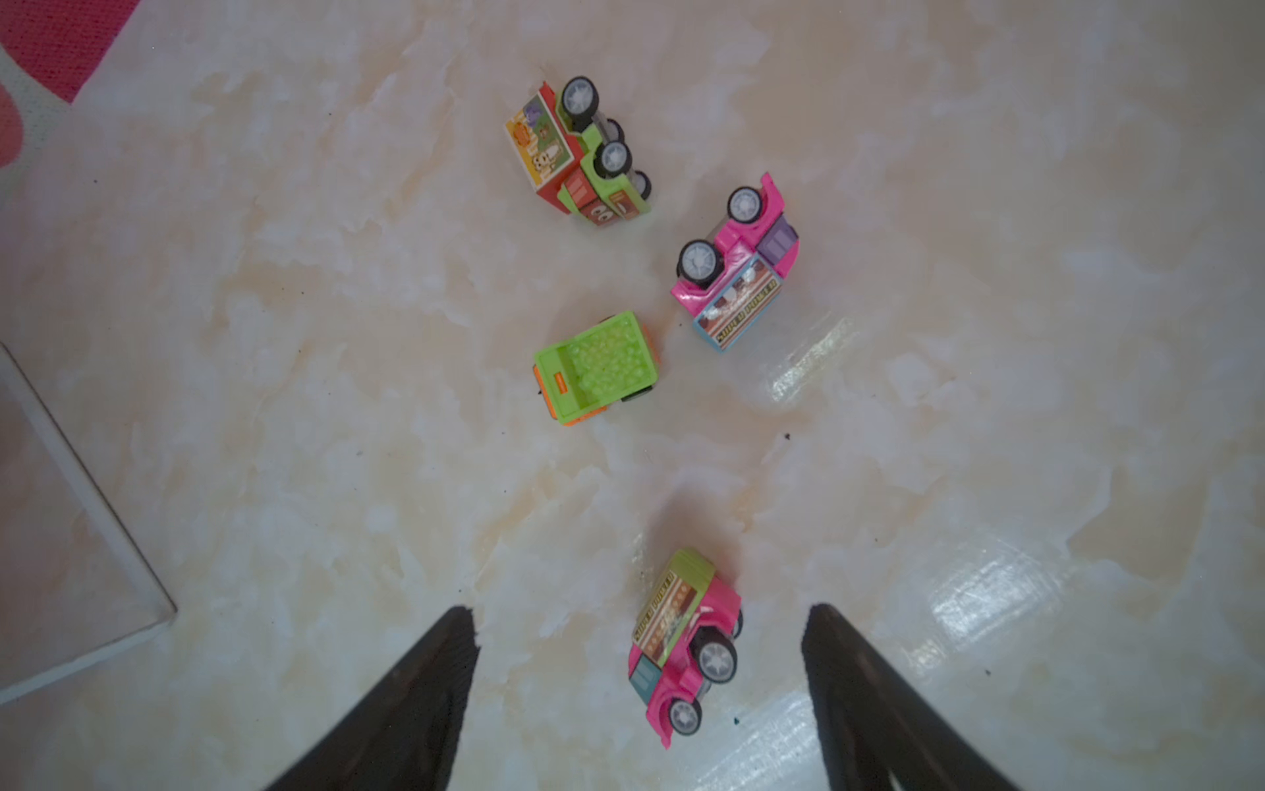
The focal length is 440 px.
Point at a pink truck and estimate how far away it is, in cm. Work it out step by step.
Pixel: (735, 265)
Opposite edges: (711, 233), (777, 293)
Size in pixels = sqrt((777 - 711)**2 + (293 - 233)**2) = 89 px
Actual size ~ 2.8 cm
Distance from the camera = focal length * actual size / size in pixels = 440 * 2.8 / 89 = 13.8 cm
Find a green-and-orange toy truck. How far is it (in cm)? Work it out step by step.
Pixel: (599, 369)
Opposite edges: (541, 394), (650, 344)
Size in pixels = sqrt((650 - 541)**2 + (394 - 344)**2) = 120 px
Actual size ~ 4.1 cm
Distance from the camera = focal length * actual size / size in pixels = 440 * 4.1 / 120 = 15.0 cm
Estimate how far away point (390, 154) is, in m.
0.207
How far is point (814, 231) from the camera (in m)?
0.163
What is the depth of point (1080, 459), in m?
0.144
